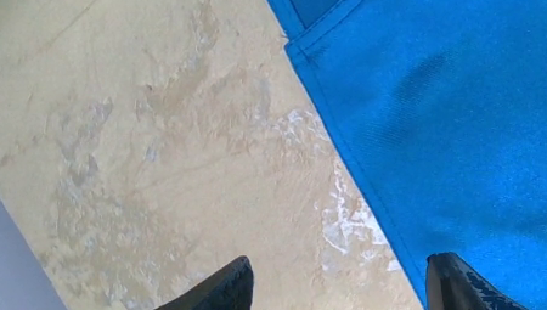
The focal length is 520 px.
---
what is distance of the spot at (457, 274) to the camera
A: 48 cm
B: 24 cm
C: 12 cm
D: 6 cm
C: 12 cm
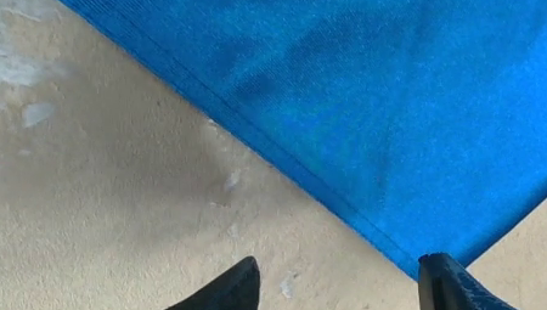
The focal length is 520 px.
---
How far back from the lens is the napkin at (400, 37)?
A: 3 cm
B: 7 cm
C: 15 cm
C: 15 cm
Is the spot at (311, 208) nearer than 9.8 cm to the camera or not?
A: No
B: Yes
A: No
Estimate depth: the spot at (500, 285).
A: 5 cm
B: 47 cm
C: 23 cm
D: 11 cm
C: 23 cm
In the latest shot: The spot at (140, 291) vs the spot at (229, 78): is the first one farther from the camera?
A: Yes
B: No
A: Yes
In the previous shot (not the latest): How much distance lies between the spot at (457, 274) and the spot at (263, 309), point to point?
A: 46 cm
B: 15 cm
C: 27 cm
B: 15 cm
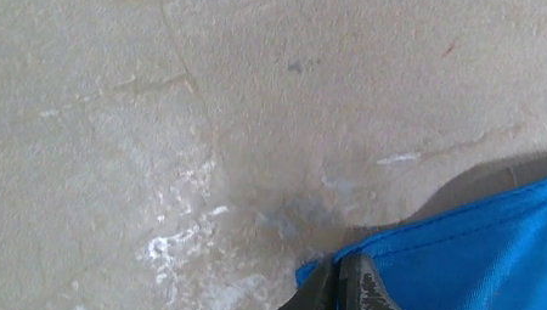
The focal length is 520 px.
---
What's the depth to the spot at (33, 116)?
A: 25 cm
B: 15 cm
B: 15 cm
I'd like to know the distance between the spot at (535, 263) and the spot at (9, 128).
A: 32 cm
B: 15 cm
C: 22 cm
B: 15 cm
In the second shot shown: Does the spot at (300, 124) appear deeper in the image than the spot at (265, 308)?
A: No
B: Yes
A: No
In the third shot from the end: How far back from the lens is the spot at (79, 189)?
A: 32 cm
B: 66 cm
A: 32 cm
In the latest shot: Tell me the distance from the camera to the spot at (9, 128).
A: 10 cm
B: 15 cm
B: 15 cm
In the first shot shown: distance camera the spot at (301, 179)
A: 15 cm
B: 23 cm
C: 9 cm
B: 23 cm
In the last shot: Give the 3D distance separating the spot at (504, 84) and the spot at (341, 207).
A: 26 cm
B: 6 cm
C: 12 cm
B: 6 cm
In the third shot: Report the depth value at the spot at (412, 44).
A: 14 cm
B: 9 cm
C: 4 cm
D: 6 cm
A: 14 cm
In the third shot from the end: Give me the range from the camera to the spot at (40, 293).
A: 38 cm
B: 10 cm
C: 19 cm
A: 38 cm
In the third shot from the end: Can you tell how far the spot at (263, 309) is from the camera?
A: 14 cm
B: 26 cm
B: 26 cm
